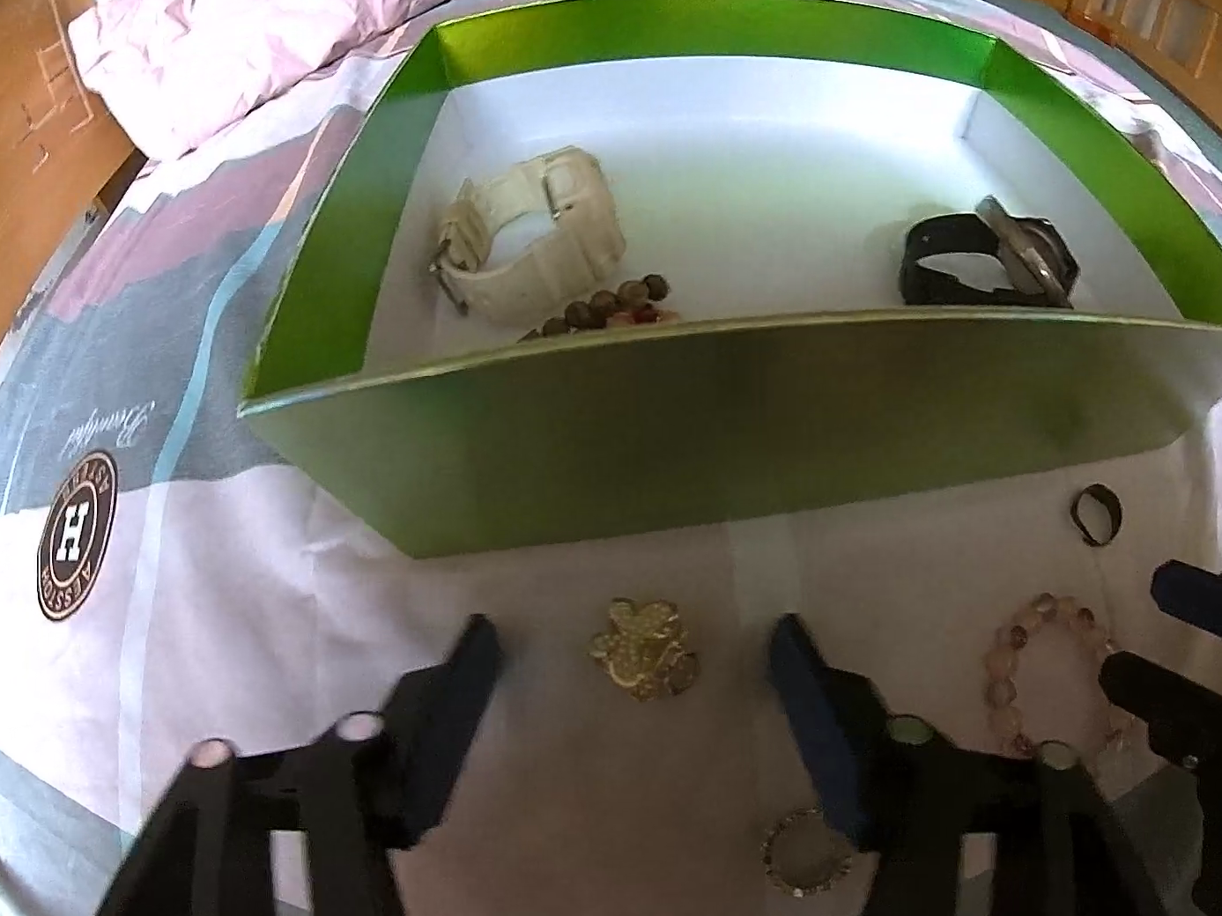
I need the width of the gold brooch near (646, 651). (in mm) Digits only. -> 22
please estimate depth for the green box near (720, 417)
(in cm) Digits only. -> 8.8
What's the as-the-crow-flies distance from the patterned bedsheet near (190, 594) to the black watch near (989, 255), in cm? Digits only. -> 31.8
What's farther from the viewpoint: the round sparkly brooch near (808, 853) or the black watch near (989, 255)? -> black watch
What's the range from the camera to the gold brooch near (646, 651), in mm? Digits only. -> 117
